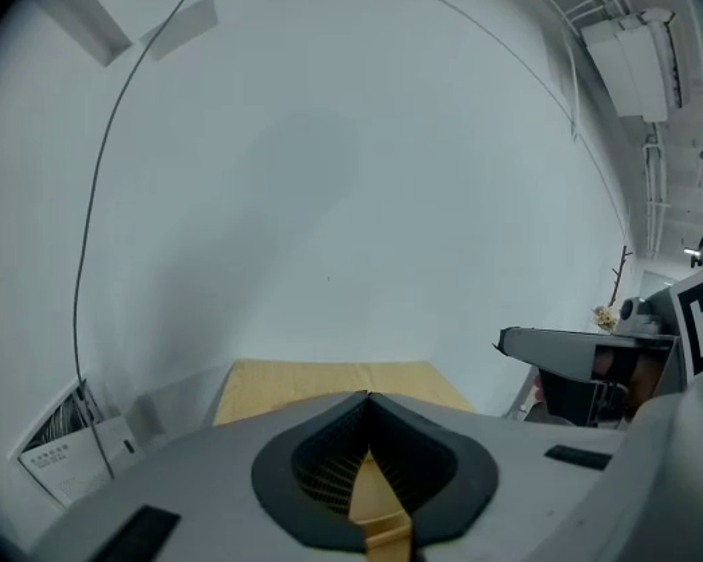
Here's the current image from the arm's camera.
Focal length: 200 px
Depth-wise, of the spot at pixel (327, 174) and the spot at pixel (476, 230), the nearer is the spot at pixel (327, 174).
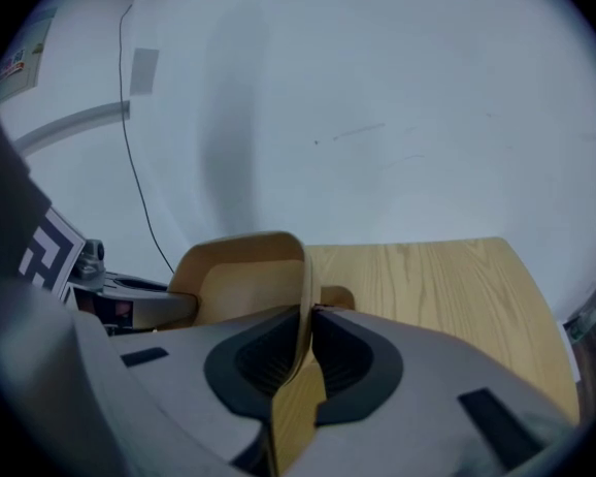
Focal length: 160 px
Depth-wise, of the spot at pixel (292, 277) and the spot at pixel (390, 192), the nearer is the spot at pixel (292, 277).
